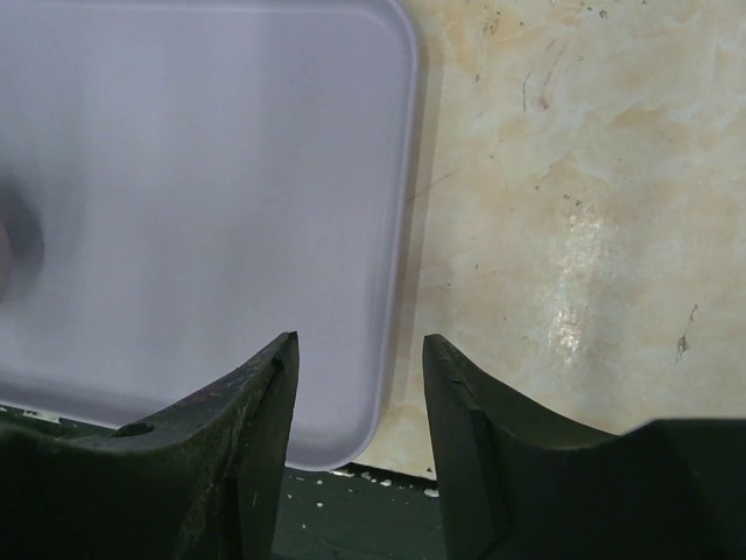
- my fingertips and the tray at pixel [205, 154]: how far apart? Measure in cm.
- approx. 13.7 cm
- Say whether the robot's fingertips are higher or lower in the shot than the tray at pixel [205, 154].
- lower
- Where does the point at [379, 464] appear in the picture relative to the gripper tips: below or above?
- below
